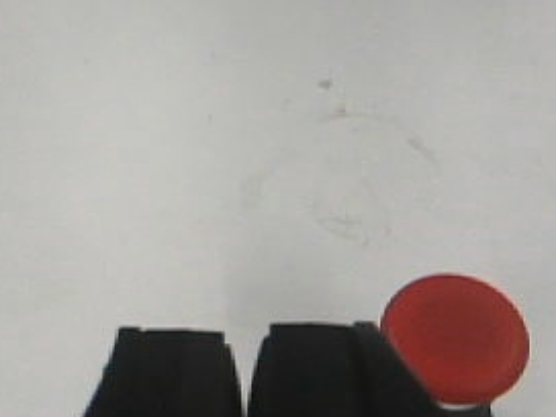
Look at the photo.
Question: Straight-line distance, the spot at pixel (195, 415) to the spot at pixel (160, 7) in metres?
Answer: 0.381 m

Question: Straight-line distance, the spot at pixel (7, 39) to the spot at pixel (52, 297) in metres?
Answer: 0.139 m

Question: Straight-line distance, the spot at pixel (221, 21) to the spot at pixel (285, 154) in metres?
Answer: 0.083 m

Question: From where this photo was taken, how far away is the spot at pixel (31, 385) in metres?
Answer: 0.344 m

